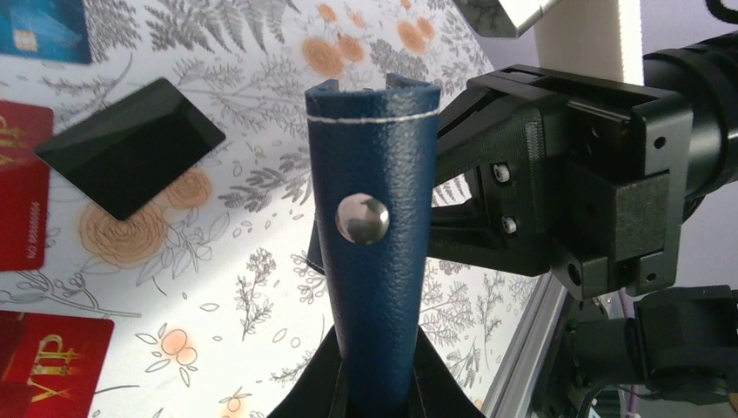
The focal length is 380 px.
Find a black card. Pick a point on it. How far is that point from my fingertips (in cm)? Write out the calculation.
Where the fingertips would meet: at (377, 344), depth ≈ 9.5 cm
Black card: at (124, 152), depth ≈ 20.9 cm
Forward = object depth - fingertip depth = 20.9 - 9.5 = 11.4 cm
Right of the fingertips ≈ -14.0 cm
Down from the fingertips ≈ -6.5 cm
Distance = √(forward² + right² + down²) = √(11.4² + (-14.0)² + (-6.5)²) = 19.2 cm
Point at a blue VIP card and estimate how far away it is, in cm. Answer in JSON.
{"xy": [42, 23], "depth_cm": 20.5}
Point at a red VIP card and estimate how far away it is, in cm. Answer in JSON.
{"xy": [55, 346], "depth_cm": 16.6}
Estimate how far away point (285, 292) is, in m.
0.240
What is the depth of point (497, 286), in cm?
37.6
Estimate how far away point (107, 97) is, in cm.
21.4
